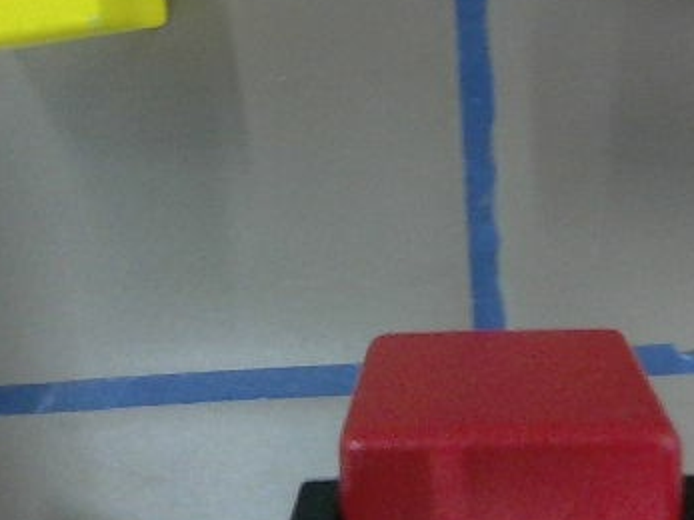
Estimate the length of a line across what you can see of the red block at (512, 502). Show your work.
Real size ≈ 4.9 cm
Endpoints: (343, 502), (681, 502)
Size in pixels = 681 - 343 = 338 px
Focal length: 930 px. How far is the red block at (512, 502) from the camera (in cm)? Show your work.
Distance = focal length · real size / size in pixels = 930 · 4.9 / 338 = 13.5 cm
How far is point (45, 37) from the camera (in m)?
0.220
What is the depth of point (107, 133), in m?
0.270
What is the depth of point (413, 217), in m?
0.270
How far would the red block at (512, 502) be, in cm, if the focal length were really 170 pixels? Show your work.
Distance = focal length · real size / size in pixels = 170 · 4.9 / 338 = 2.5 cm
